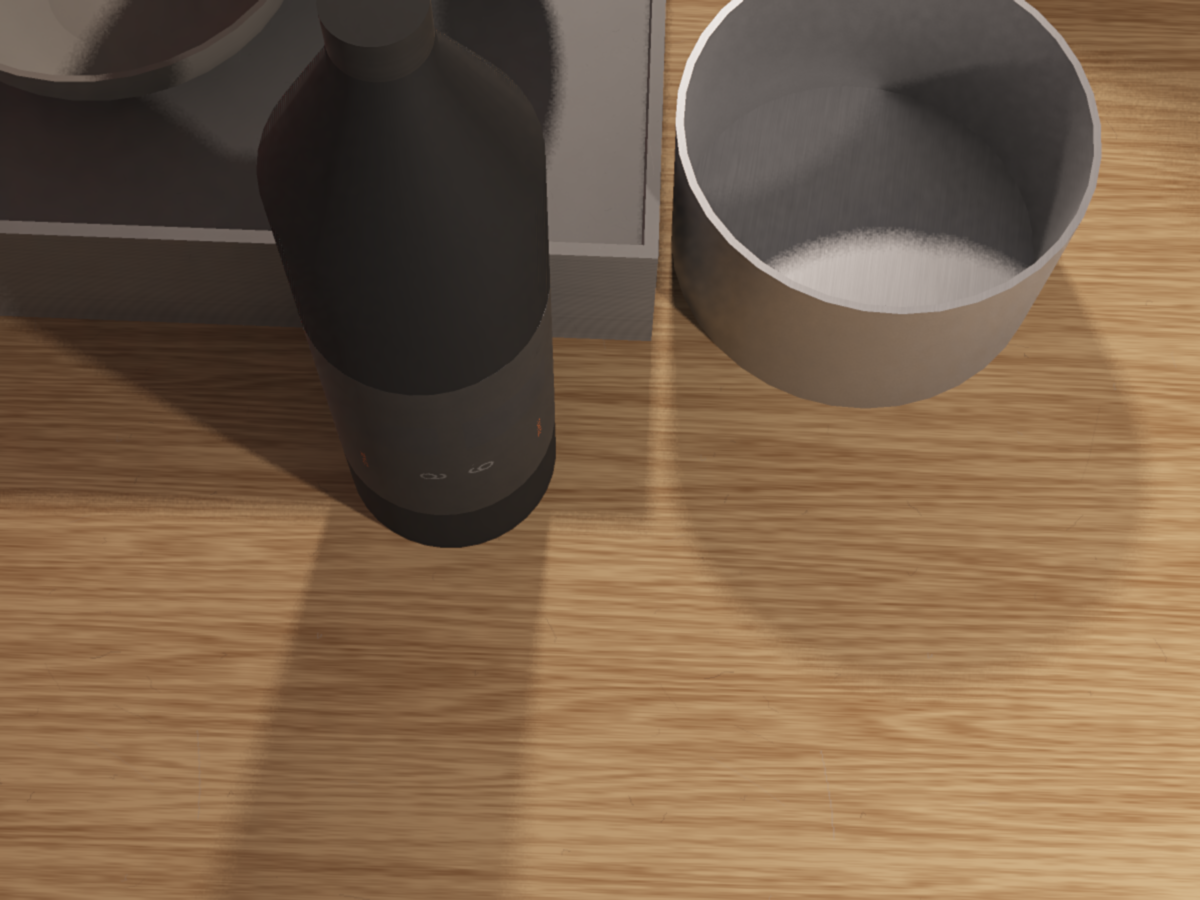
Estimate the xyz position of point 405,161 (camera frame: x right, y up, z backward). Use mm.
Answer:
(-54, 81, -494)

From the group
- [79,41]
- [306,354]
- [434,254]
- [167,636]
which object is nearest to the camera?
[434,254]

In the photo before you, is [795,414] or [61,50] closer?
[795,414]

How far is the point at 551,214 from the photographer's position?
2.601 ft

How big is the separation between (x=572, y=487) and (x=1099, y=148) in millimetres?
254

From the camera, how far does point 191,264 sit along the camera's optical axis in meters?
0.72

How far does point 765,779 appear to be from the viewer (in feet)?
2.29

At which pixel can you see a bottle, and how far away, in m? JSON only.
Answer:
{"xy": [419, 268], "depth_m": 0.517}

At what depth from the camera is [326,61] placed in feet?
1.58

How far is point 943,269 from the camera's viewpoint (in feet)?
2.57

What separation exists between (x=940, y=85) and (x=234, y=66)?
1.068 feet

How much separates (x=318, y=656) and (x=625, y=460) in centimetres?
15.2

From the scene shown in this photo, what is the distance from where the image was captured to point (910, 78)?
80.6cm

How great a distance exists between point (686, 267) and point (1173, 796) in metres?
0.29

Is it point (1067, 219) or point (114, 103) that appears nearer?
point (1067, 219)

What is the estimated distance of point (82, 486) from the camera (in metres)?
0.74

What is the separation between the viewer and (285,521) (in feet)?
2.42

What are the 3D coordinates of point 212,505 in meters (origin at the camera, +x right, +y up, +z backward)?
(-0.163, -0.023, -0.741)
